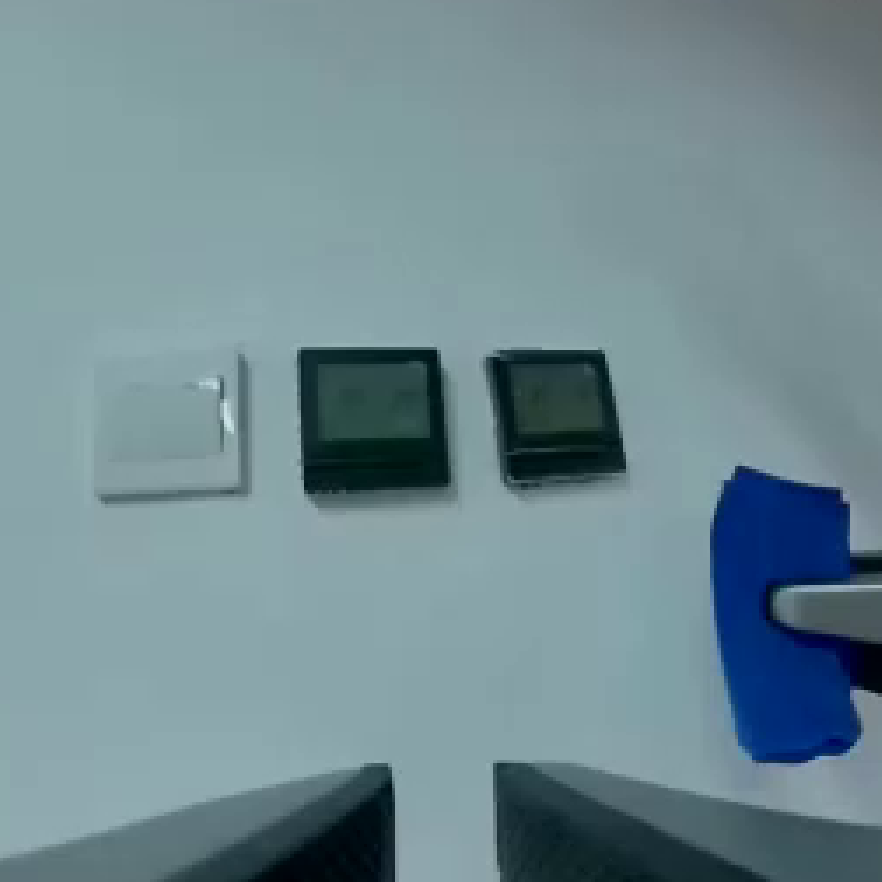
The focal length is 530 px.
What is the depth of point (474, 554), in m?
0.331
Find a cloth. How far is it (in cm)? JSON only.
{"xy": [782, 694], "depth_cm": 23.5}
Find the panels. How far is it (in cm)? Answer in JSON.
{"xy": [372, 414], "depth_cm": 31.5}
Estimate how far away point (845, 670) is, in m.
0.242
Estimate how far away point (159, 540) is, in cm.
28.5
